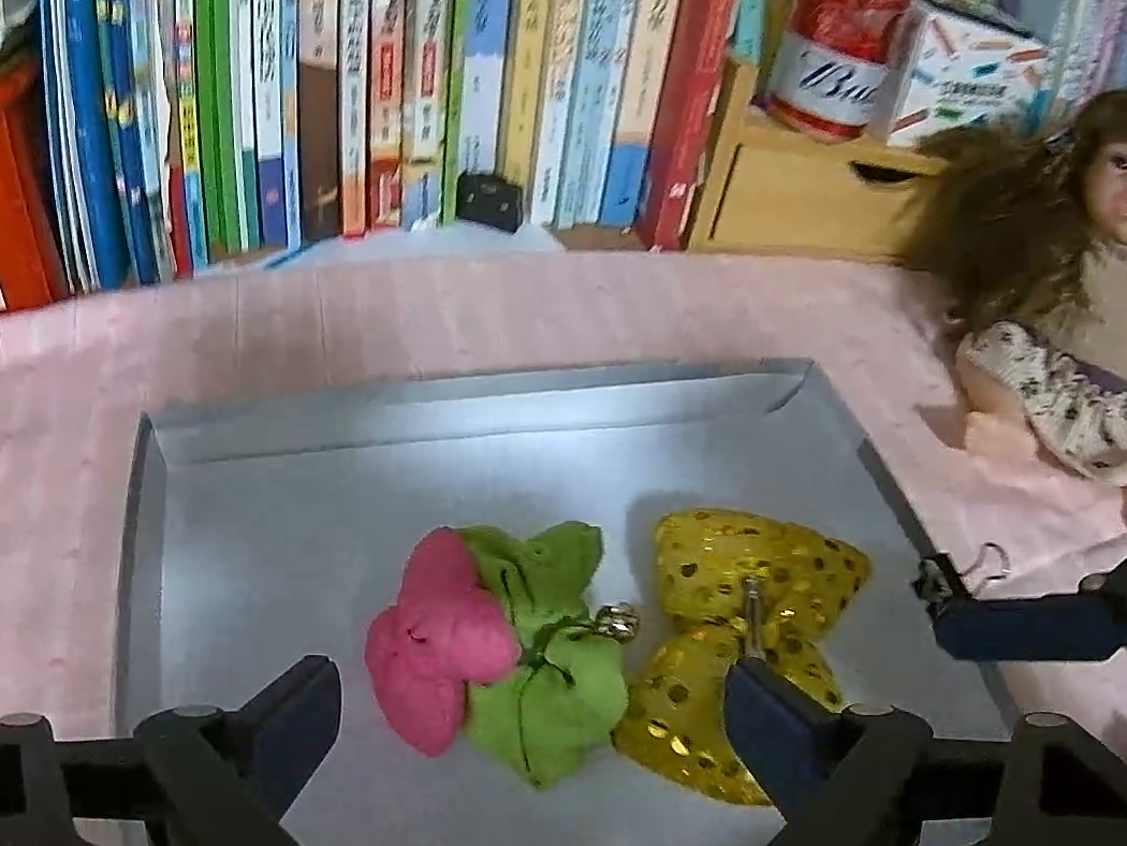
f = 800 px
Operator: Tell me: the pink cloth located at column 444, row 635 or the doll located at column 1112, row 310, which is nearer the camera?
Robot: the pink cloth
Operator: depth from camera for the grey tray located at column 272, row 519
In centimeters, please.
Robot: about 29.7 centimeters
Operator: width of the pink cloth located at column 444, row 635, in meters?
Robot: about 0.035 meters
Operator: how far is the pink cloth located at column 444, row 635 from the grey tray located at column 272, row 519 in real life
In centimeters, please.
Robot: about 11.6 centimeters
